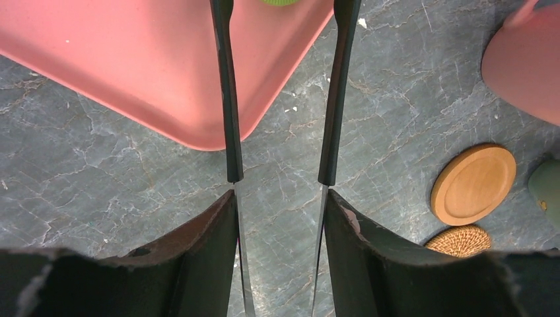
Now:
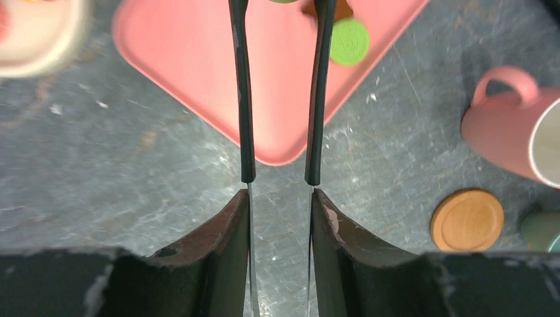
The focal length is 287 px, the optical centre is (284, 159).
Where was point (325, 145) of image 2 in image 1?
[293, 108]
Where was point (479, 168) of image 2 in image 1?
[496, 117]
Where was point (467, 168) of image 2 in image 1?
[481, 118]
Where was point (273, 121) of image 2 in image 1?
[201, 78]
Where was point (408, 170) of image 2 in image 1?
[408, 130]
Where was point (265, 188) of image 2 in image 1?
[208, 181]
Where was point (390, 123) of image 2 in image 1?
[387, 64]
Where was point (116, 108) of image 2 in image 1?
out of view
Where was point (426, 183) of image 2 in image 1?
[430, 144]
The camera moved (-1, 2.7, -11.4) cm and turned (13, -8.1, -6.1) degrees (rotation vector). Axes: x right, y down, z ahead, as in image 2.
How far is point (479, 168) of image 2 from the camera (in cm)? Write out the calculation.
Same point in image 1: (496, 117)
Lens distortion: small
With the camera's turn undone = (496, 117) rotated by (-13, 8.1, 6.1) degrees = (567, 209)
Disparity in x = 567 - 479 = 88 px
Pixels from centre = 567 - 284 = 283 px
Depth = (focal length · move right - pixels from centre · move ahead) / disparity = (287 · (-1) - 283 · (-11.4)) / 88 = (-287 - (-3226.2)) / 88 = 2939.2 / 88 = 33.4 cm
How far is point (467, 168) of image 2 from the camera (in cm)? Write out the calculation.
Same point in image 1: (481, 118)
Lens distortion: small
With the camera's turn undone = (481, 118) rotated by (-13, 8.1, 6.1) degrees = (548, 209)
Disparity in x = 548 - 467 = 81 px
Pixels from centre = 548 - 284 = 264 px
Depth = (focal length · move right - pixels from centre · move ahead) / disparity = (287 · (-1) - 264 · (-11.4)) / 81 = (-287 - (-3009.6)) / 81 = 2722.6 / 81 = 33.6 cm
